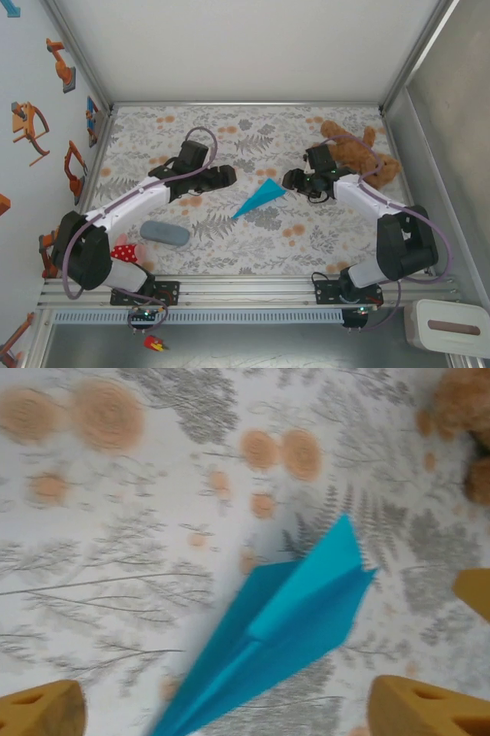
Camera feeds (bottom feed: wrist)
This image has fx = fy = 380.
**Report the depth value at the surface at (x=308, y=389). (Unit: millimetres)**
304 millimetres.

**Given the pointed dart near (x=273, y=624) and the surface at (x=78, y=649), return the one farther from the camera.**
The pointed dart near (x=273, y=624).

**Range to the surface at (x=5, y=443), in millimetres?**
181 millimetres.

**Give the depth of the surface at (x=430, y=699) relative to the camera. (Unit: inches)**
3.1 inches.

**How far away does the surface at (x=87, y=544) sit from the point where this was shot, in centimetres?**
20.2 centimetres.

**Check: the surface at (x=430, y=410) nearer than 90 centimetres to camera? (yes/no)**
Yes.

